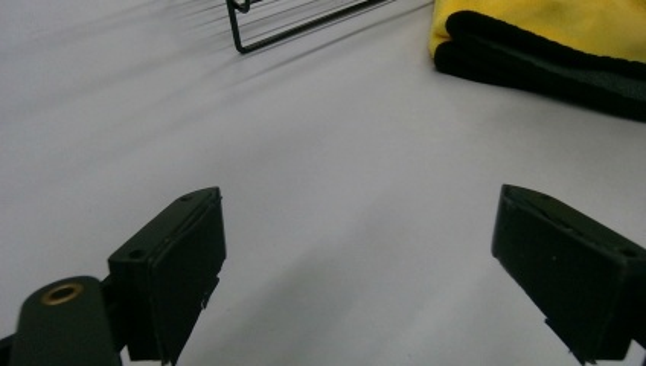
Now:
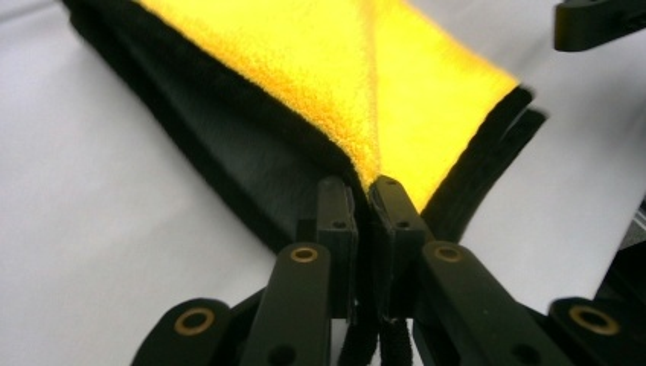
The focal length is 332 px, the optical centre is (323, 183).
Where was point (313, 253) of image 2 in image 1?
on the gripper
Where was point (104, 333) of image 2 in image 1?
[456, 210]
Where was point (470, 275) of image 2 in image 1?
on the gripper
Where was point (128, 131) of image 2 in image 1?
[422, 101]
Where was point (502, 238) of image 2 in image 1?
out of view
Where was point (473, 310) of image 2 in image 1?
on the gripper
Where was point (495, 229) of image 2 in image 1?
out of view
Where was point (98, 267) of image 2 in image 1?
[436, 173]
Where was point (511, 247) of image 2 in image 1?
out of view
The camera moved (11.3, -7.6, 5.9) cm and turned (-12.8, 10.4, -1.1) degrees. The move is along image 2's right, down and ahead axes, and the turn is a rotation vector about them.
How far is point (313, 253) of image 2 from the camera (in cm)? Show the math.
Match in image 1: it moves with the camera, so can't triangulate
Depth ~ 6.9 cm
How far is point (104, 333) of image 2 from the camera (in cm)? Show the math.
Match in image 1: (456, 210)
Lens distortion: small
Without the rotation = (456, 210) rotated by (12.8, -10.4, 1.1) degrees = (391, 138)
Parallax in x = 391 - 104 = 287 px
Pixels from centre = 391 - 323 = 68 px
Depth = (focal length * move right - pixels from centre * move ahead) / parallax = (332 * 11.3 - 68 * 5.9) / 287 = (3751.6 - 401.2) / 287 = 3350.4 / 287 = 11.7 cm
